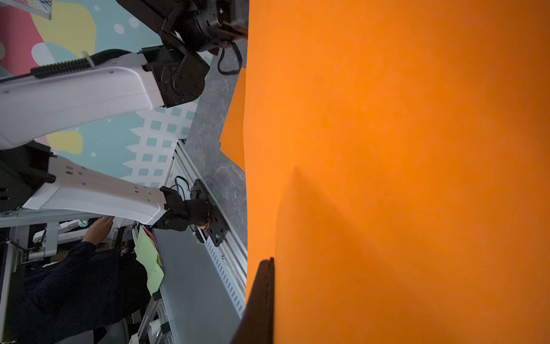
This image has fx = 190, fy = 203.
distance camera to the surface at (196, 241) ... 59.1 centimeters
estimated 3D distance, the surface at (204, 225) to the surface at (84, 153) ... 41.1 centimeters
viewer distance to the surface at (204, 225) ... 53.4 centimeters
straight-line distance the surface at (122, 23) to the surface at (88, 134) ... 29.9 centimeters
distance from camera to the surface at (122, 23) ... 47.4 centimeters
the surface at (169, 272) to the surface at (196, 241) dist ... 23.4 centimeters
